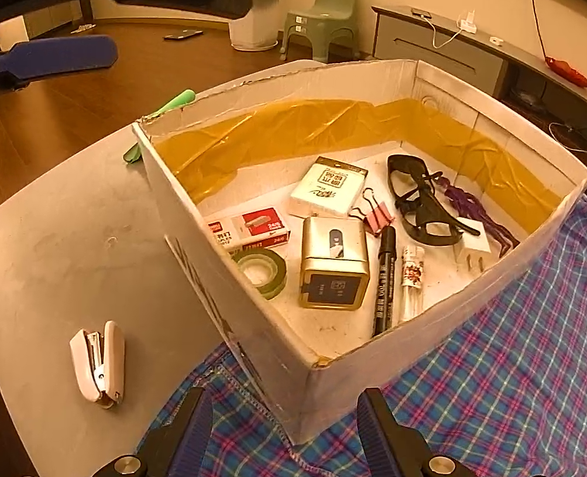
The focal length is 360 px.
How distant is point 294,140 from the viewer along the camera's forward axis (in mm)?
343

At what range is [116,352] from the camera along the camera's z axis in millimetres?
222

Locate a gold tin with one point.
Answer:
(335, 270)

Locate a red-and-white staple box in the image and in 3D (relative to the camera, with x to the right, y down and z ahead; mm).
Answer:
(249,230), at (-37, -7, 306)

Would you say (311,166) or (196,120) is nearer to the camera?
(196,120)

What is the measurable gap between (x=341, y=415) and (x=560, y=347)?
21.9 centimetres

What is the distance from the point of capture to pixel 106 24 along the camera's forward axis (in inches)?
138.56

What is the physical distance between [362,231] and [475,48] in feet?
4.644

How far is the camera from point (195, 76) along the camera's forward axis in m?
1.830

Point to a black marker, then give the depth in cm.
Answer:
(382,280), 27.5 cm

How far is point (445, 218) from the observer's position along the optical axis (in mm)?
301

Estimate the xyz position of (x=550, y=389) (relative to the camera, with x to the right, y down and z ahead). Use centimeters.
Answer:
(21.4, 11.2, 22.2)

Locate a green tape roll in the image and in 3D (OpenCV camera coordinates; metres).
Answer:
(263,268), at (-0.024, 0.024, 0.292)

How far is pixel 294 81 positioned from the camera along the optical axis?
298 mm

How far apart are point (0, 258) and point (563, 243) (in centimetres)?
64.9

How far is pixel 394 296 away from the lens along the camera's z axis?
277 millimetres

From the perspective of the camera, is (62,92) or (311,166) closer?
(311,166)

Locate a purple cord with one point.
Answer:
(470, 204)

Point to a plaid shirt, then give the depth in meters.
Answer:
(577, 375), 0.229 meters

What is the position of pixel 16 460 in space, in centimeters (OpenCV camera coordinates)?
(-69.0, 50.7, 55.9)

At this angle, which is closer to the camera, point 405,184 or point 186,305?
point 186,305

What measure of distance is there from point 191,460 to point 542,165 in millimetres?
354

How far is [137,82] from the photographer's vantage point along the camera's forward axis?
1832mm
